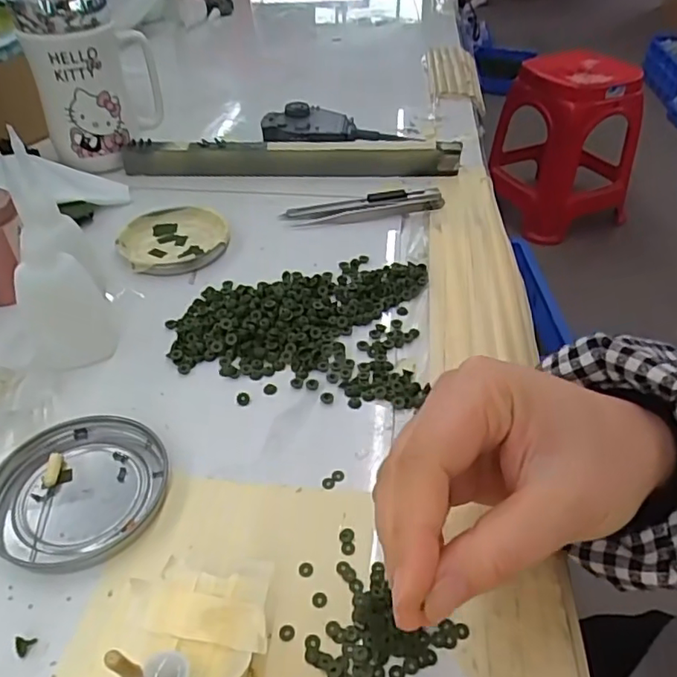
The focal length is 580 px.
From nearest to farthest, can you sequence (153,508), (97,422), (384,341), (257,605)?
(257,605) < (153,508) < (97,422) < (384,341)

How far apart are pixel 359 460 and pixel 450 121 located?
0.46 meters

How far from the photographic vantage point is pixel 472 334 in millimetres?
355

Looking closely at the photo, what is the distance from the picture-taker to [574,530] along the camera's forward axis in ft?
0.62

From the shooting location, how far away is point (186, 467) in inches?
11.17

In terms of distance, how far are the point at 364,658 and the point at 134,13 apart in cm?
101.6

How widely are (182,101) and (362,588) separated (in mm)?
942

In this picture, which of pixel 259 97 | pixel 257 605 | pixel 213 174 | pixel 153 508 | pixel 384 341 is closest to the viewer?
pixel 257 605

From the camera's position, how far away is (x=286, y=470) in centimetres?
28.3

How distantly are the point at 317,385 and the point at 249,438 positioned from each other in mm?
49

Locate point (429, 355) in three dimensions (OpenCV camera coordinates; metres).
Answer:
(0.054, 0.010, 0.341)

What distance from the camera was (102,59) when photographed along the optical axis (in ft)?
1.55

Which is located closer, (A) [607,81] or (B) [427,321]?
(B) [427,321]

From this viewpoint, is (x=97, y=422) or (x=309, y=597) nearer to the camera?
(x=309, y=597)

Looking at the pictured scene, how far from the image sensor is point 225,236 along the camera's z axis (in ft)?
1.40

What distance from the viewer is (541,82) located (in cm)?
172.1

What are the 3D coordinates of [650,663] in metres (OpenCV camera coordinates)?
(0.169, 0.176, 0.314)

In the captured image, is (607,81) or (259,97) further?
(607,81)

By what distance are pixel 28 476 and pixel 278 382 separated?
13.1 cm

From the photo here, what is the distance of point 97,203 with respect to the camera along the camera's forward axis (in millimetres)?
475

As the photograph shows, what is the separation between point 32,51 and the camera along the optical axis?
45.9 cm

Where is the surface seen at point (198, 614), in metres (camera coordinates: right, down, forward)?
(-0.048, 0.095, 0.199)

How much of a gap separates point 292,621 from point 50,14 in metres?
0.48
